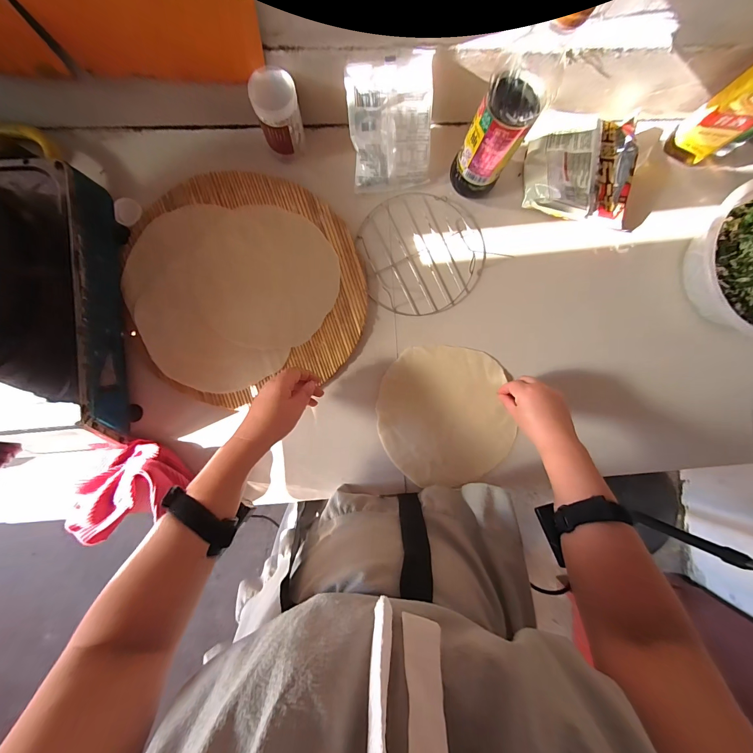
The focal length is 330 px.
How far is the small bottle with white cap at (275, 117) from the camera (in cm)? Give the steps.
Endpoints: (266, 67), (285, 156)
Actual span ≈ 12.5 cm
Apparent span = sqrt((285 - 266)^2 + (156 - 67)^2) = 91 px
Depth = focal length * actual span / apparent span = 330 * 12.5 / 91 = 45.3 cm
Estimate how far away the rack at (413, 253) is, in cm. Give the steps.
Endpoints: (358, 248), (486, 248)
Actual span ≈ 20.1 cm
Apparent span = 486 - 358 = 128 px
Depth = focal length * actual span / apparent span = 330 * 20.1 / 128 = 51.8 cm
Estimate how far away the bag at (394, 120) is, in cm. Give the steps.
Endpoints: (387, 57), (387, 190)
Actual span ≈ 18.7 cm
Apparent span = 190 - 57 = 133 px
Depth = focal length * actual span / apparent span = 330 * 18.7 / 133 = 46.4 cm
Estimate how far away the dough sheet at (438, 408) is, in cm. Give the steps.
Endpoints: (376, 424), (516, 424)
Actual span ≈ 22.1 cm
Apparent span = 516 - 376 = 140 px
Depth = focal length * actual span / apparent span = 330 * 22.1 / 140 = 52.1 cm
